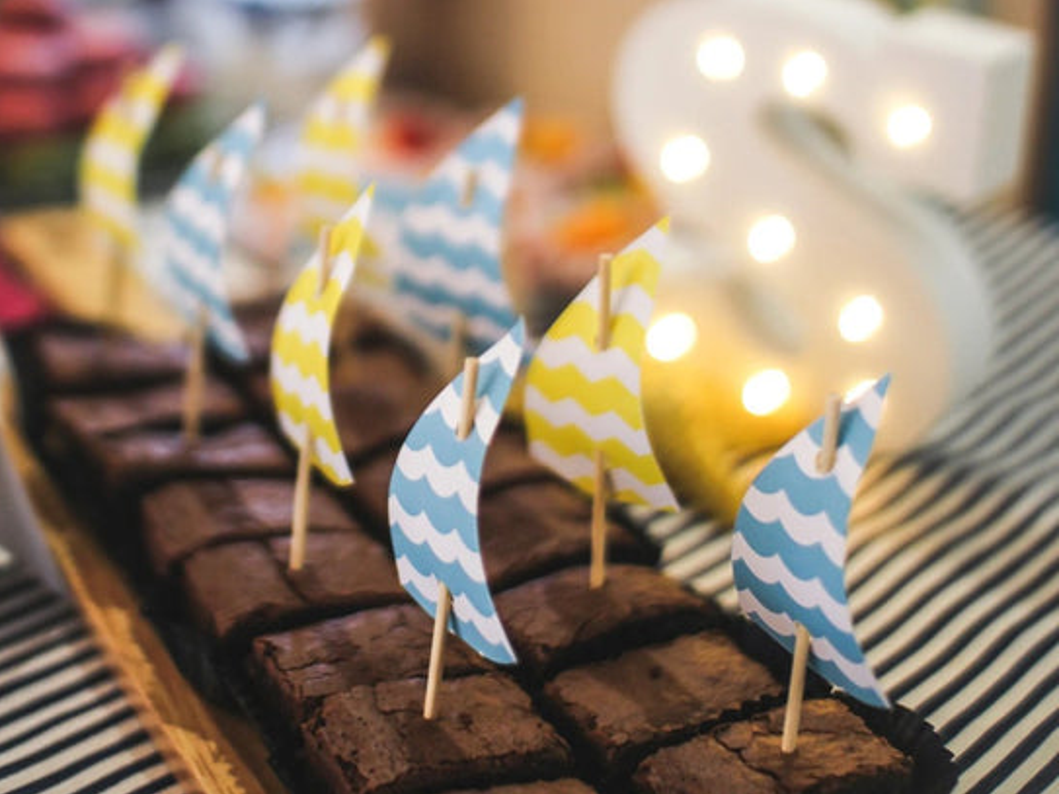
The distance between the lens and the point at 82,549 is 51.6 cm.
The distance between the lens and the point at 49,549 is 50.0 cm.
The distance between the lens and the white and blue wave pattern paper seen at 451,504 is 41.2 cm.
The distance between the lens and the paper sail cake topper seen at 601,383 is 45.2 cm.
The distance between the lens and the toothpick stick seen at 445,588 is 42.0 cm.
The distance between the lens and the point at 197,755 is 44.0 cm.
